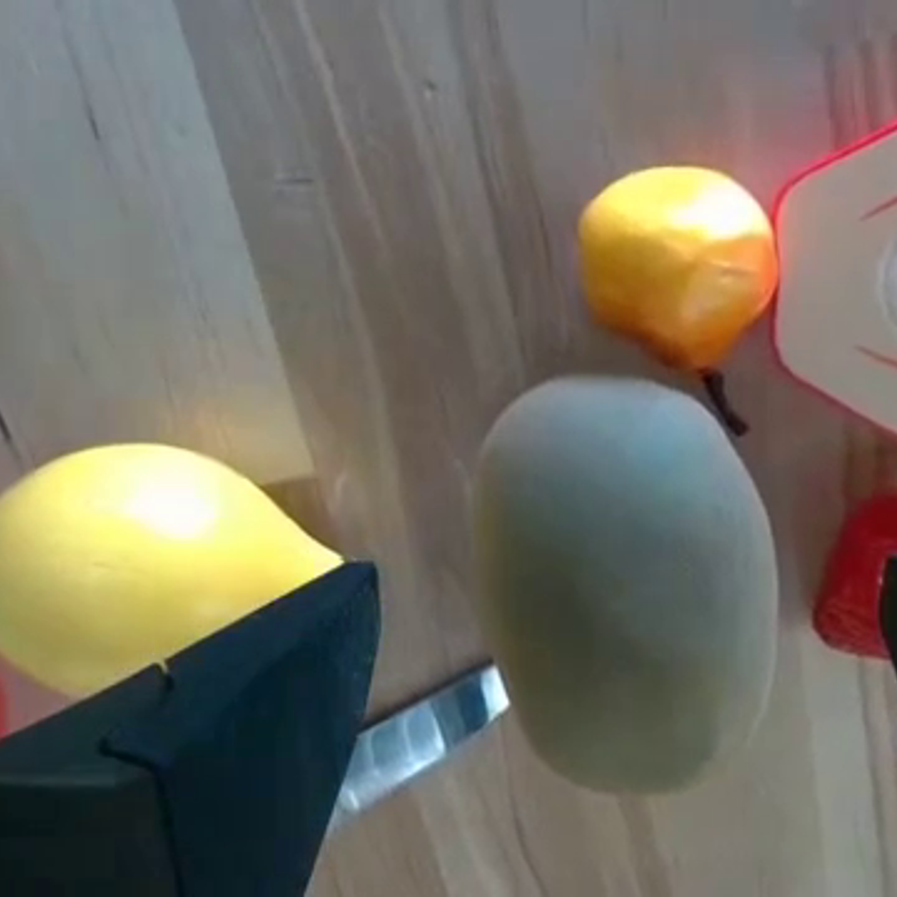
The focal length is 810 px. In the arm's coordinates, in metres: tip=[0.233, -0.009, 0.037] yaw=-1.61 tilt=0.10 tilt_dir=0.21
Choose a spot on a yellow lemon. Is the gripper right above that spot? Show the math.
Yellow lemon: at (135, 546)
Where the gripper would land: (646, 584)
Gap right in the image ≈ -0.078 m
Gap up in the image ≈ -0.001 m
Image right, in the arm's axes = (cos(yaw), sin(yaw)) = (cos(-1.61), sin(-1.61)) = (-0.039, -0.999)
Image up, in the arm's axes = (-sin(yaw), cos(yaw)) = (0.999, -0.039)
Move = gap right × image right + gap up × image up = -0.078 × (-0.039, -0.999) + (-0.001) × (0.999, -0.039) = (0.002, 0.078) m
Target = tip + move = (0.233, -0.009) + (0.002, 0.078) = (0.235, 0.069) m
Length of the move = √(0.002² + 0.078²) = 0.078 m
Lined up (within 0.02 m)? 0.078 ≥ 0.02, so no
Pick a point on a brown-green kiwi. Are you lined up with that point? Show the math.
Brown-green kiwi: at (629, 589)
Where the gripper would land: (646, 584)
Gap right in the image ≈ -0.002 m
Gap up in the image ≈ 0.000 m
Image right, in the arm's axes = (cos(yaw), sin(yaw)) = (cos(-1.61), sin(-1.61)) = (-0.039, -0.999)
Image up, in the arm's axes = (-sin(yaw), cos(yaw)) = (0.999, -0.039)
Move = gap right × image right + gap up × image up = -0.002 × (-0.039, -0.999) + 0.000 × (0.999, -0.039) = (0.000, 0.002) m
Target = tip + move = (0.233, -0.009) + (0.000, 0.002) = (0.233, -0.007) m
Length of the move = √(0.000² + 0.002²) = 0.002 m
Lined up (within 0.02 m)? 0.002 < 0.02, so yes
